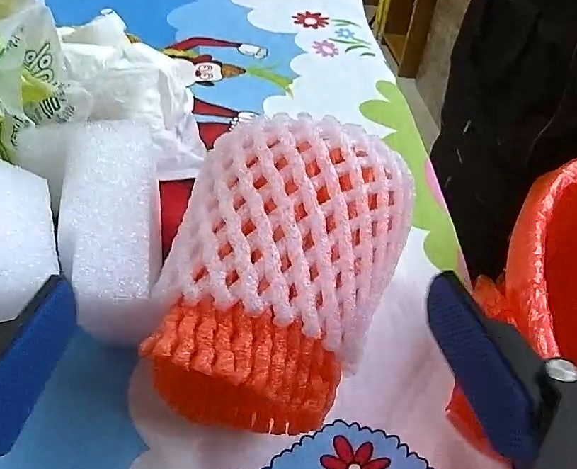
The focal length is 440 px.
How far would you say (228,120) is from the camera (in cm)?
25.9

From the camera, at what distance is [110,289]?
0.12 metres

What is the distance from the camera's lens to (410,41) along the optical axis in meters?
1.43

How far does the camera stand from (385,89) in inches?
12.14

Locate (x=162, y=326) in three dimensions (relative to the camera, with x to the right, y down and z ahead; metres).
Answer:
(-0.033, 0.025, 0.111)

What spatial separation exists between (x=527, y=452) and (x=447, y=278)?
5.4 centimetres

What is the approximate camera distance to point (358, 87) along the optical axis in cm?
30.3

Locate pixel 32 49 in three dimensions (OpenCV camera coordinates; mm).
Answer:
(-101, -70, 139)

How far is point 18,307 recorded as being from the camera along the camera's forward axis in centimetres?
10.5

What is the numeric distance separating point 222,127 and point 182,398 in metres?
0.18

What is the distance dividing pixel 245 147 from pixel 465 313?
8.2 cm

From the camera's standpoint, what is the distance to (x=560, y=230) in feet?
0.74

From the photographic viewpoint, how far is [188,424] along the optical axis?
0.468ft

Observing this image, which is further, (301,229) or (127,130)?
(127,130)

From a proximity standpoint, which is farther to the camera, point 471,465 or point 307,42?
point 307,42

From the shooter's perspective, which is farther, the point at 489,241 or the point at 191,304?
the point at 489,241

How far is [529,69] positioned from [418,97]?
837 millimetres
